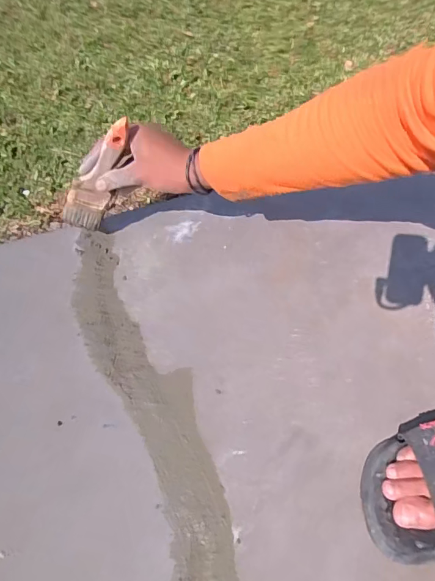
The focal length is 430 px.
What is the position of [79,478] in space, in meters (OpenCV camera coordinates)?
(-0.148, 0.201, 0.468)

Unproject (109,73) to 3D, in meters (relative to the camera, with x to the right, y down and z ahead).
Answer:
(-0.213, -0.428, 0.837)

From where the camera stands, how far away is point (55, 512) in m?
0.453

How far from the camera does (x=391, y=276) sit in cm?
60.0

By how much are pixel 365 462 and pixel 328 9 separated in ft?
3.160

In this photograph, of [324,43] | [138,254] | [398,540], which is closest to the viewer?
[398,540]

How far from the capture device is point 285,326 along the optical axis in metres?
0.562

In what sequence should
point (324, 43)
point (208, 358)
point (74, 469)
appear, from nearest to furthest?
1. point (74, 469)
2. point (208, 358)
3. point (324, 43)

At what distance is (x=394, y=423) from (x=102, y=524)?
0.341 m

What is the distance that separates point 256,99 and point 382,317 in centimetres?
49.2

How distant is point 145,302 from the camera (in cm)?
57.4

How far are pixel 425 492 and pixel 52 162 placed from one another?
707mm

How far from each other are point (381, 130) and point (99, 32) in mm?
777

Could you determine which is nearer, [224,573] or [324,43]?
[224,573]

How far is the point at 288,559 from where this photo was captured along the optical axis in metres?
0.438

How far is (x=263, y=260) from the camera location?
24.21 inches

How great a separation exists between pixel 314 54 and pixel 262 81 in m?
0.144

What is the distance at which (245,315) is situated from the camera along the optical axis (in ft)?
1.869

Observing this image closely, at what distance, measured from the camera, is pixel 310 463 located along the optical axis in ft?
1.580

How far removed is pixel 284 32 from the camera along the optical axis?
0.923 metres

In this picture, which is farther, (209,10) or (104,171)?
(209,10)

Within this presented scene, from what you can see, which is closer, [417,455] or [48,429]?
[417,455]

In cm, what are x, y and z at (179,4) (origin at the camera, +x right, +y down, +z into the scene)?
(-8.6, -64.4, 95.0)
